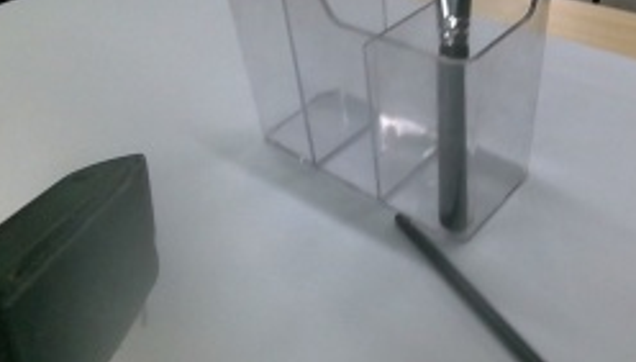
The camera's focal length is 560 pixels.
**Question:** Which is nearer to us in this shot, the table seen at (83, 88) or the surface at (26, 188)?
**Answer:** The surface at (26, 188).

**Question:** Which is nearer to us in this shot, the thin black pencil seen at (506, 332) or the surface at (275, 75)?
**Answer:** The thin black pencil seen at (506, 332).

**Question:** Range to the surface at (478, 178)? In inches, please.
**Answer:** 8.2 inches.

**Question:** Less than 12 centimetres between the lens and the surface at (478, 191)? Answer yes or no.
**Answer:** No.

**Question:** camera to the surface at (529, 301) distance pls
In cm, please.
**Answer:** 19.9 centimetres.

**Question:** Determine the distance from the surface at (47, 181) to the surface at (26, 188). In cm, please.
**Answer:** 1.0 centimetres.

